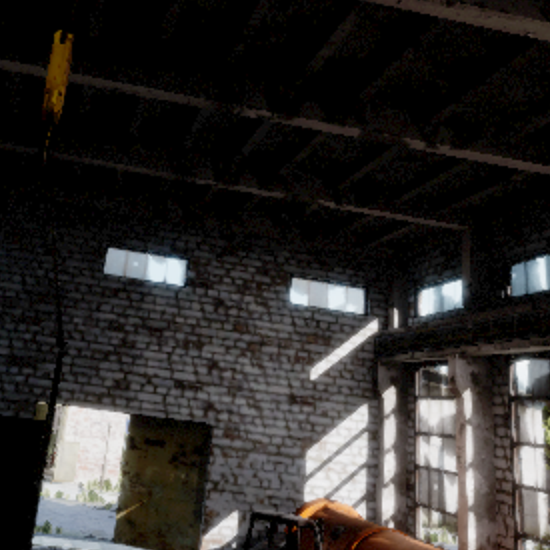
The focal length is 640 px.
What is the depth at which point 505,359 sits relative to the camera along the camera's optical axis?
18.4 metres

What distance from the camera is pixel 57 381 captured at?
331cm

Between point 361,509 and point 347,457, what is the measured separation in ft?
5.08

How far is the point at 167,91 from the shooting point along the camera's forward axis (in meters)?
12.3

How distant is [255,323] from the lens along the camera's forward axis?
21868 millimetres

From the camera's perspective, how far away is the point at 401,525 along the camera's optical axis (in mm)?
21908

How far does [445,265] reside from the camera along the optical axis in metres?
21.5

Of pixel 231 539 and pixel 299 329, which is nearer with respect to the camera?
pixel 231 539

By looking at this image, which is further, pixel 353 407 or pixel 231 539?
pixel 353 407

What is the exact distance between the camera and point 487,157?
576 inches

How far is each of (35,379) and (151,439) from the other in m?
4.40

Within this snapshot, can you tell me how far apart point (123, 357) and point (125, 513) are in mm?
4965

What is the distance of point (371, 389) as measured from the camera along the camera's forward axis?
22.8m

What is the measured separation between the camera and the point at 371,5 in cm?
1042

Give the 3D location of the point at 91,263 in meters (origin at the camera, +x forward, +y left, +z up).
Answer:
(20.33, 6.06, 0.41)

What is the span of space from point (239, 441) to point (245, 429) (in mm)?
407

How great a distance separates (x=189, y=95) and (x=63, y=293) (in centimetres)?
992

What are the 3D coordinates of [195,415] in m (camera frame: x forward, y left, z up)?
(20.69, 2.65, -4.28)

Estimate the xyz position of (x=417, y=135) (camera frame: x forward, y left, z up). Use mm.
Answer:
(14017, -2916, 3043)

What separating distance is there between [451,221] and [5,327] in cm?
1367
